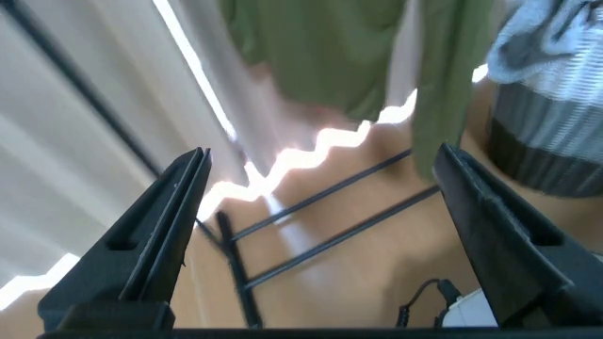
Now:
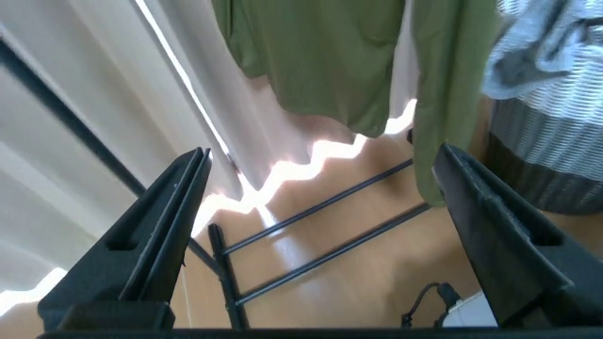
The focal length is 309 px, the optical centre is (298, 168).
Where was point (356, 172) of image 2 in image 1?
[360, 160]
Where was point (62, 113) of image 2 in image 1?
[82, 94]
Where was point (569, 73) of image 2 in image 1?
[573, 56]
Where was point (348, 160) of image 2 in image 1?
[351, 149]
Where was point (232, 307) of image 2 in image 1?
[241, 290]
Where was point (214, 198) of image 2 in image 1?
[222, 185]
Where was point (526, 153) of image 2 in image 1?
[529, 137]
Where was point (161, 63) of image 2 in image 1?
[172, 49]
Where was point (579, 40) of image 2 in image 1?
[583, 22]
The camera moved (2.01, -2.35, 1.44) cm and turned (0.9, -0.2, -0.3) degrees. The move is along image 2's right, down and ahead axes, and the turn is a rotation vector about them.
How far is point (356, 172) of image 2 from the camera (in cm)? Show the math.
Same point in image 1: (360, 160)
Lens distortion: small
With the camera's turn undone = (360, 160) rotated by (-0.9, 0.2, 0.3) degrees = (361, 165)
Parallax in y = 165 - 172 = -7 px, too small to triangulate
Depth ≈ 99.7 cm
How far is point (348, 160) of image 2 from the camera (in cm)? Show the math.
Same point in image 1: (351, 149)
Lens distortion: small
With the camera's turn undone = (351, 149) rotated by (-0.9, 0.2, 0.3) degrees = (352, 154)
Parallax in y = 154 - 160 = -6 px, too small to triangulate
Depth ≈ 103.4 cm
